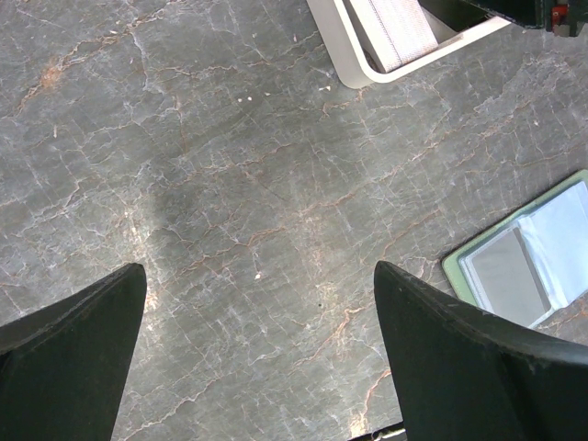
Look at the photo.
Work out how far the spot at pixel <461, 39> is from the camera's viewpoint. No need to be exact. Write numbers in words.
twenty-six centimetres
The spot at pixel <278, 258> and the spot at pixel <461, 39>: distance? No need to be exact. Write numbers in words.
nineteen centimetres
Work out how much farther the spot at pixel <278, 258> lies from the camera than the spot at pixel <54, 407> does. No need to be exact. Write numbers in words.
twenty-three centimetres
How much distance lies between the spot at pixel <517, 148> and the spot at pixel <54, 407>, point to point? No need to be exact. Write numbers in words.
thirty-seven centimetres
If I'm looking through this camera, how far away is the spot at pixel <551, 353>? No need to be exact. Write numbers in words.
seven centimetres
Find which of the spot at pixel <7, 370> and the spot at pixel <459, 130> lies farther from the camera.
the spot at pixel <459, 130>
quick q: the spot at pixel <517, 148> under 60 centimetres from the cam? Write 1 for yes and 0 for no.
1
